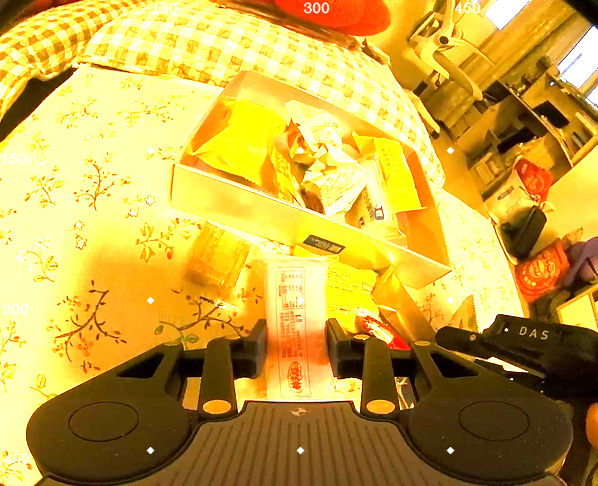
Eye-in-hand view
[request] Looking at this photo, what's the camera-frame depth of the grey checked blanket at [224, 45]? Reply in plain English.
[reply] About 25.5 cm from the camera.
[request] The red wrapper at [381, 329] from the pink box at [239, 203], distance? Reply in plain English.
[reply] They're about 13.2 cm apart.
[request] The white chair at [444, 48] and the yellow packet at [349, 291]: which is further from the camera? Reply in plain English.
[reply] The white chair is further away.
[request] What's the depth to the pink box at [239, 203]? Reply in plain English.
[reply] It's 18.7 cm away.
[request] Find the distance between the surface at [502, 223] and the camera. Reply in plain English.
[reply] Close to 137.6 cm.
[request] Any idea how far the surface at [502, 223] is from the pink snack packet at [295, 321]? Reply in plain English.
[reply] That's roughly 177.8 cm.
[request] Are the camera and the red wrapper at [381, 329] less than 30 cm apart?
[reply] Yes.
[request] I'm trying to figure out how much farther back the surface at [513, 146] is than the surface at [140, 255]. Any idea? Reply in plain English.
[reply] About 110.9 cm further away.
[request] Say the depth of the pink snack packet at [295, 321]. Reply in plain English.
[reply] That's 13.1 cm.
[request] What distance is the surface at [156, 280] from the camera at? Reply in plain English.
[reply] Around 16.5 cm.
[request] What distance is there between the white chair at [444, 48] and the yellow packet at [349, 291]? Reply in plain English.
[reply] Just about 155.1 cm.
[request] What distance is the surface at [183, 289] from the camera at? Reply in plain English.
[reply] About 17.2 cm from the camera.
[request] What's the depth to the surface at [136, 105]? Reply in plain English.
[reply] 22.0 cm, roughly.
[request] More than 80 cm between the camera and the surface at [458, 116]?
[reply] Yes.
